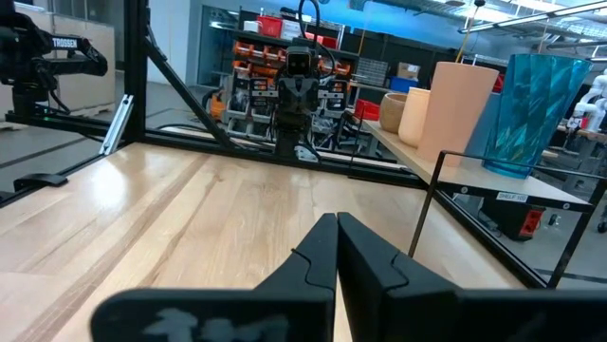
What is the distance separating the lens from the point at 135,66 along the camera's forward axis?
66.7cm

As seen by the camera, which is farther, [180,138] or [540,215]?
[540,215]

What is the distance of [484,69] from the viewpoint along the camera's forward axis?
14.67 inches

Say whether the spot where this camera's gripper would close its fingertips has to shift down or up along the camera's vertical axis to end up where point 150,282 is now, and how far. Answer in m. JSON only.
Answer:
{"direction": "down", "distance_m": 0.096}

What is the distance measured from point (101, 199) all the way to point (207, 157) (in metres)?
0.283

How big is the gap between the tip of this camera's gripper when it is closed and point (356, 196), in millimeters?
553

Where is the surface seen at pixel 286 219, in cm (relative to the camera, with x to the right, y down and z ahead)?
(-2.9, 7.7, 50.3)

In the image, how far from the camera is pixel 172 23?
4.698 m

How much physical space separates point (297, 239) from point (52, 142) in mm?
3332

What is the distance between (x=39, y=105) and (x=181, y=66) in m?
4.680

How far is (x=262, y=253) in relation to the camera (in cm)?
40.4

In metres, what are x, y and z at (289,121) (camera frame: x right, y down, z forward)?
(-0.035, -0.121, 0.720)

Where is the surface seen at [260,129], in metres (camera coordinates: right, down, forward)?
(-0.344, -0.335, 2.381)

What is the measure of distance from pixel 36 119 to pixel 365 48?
13.767 ft

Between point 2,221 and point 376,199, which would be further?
point 376,199

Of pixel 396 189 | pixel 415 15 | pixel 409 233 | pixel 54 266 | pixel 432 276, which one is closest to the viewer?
pixel 432 276

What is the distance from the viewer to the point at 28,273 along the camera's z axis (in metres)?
0.302

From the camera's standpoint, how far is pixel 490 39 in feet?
14.889

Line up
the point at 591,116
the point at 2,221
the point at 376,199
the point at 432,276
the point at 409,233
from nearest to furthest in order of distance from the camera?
the point at 432,276 < the point at 2,221 < the point at 409,233 < the point at 376,199 < the point at 591,116

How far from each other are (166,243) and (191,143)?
1.303 ft

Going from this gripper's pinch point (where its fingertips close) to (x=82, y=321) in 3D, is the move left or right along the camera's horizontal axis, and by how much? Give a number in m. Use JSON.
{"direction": "left", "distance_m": 0.202}

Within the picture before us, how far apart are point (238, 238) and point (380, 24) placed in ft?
15.564

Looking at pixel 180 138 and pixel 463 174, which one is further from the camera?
pixel 180 138

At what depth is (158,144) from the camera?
0.732 m

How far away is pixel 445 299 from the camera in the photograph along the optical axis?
3.8cm

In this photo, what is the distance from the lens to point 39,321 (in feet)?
0.841

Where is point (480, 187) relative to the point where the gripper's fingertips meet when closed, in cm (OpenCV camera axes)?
(18.8, -0.2, 23.6)
